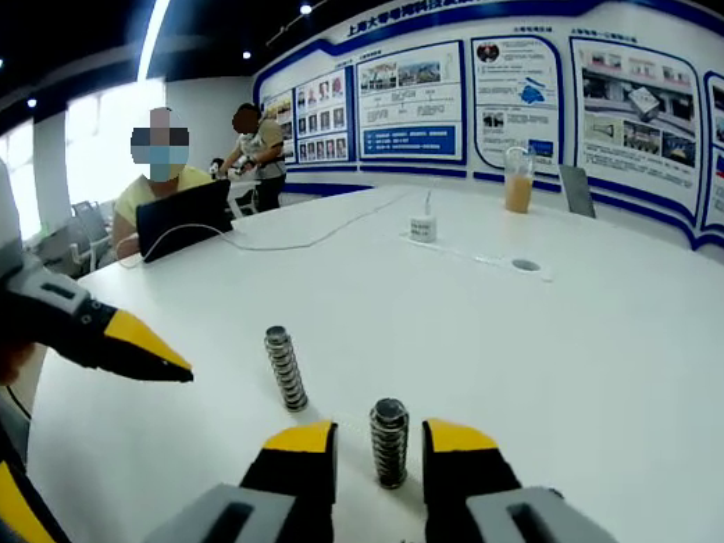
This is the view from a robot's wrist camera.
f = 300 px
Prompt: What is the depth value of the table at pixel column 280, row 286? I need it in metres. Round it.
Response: 0.34 metres

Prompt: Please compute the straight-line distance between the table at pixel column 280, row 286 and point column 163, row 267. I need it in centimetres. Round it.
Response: 29 centimetres

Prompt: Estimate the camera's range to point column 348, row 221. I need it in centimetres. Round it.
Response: 61 centimetres

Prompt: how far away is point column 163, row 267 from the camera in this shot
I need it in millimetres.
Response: 443 millimetres

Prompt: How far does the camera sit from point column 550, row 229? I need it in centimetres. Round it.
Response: 54 centimetres

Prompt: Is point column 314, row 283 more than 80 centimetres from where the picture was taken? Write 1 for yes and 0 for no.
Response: 0

